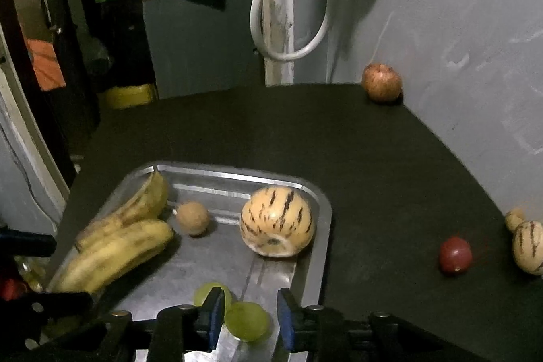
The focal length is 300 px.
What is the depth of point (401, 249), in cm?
23.4
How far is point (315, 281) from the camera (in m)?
0.20
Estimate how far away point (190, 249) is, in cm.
24.6
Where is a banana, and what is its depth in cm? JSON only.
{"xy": [120, 251], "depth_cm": 20.5}
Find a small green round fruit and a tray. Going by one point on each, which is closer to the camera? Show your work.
Small green round fruit: at (246, 318), depth ≈ 18.3 cm
Tray: at (214, 257), depth ≈ 24.0 cm
Comparison: 18.3 < 24.0
Closer: small green round fruit
